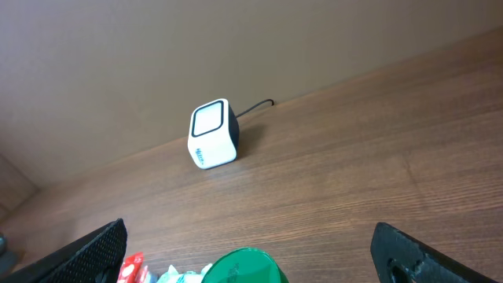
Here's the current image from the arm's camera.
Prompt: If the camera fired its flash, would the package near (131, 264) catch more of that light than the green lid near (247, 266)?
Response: no

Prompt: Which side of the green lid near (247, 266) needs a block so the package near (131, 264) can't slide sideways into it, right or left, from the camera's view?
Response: left

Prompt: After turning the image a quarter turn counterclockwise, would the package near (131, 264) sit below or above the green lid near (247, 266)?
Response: below

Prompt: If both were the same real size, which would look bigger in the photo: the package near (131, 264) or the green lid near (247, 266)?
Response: the green lid

